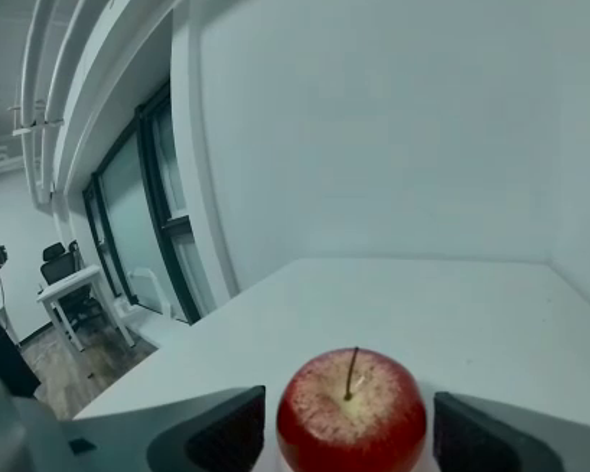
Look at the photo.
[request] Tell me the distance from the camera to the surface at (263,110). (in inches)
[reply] 23 inches
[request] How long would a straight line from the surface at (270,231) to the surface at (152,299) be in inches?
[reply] 83 inches
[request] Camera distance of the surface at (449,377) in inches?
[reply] 6 inches
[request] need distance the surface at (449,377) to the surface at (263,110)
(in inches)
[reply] 27 inches
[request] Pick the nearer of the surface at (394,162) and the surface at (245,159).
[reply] The surface at (394,162)
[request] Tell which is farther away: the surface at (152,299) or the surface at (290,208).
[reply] The surface at (152,299)
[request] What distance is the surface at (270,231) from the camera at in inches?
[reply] 26 inches
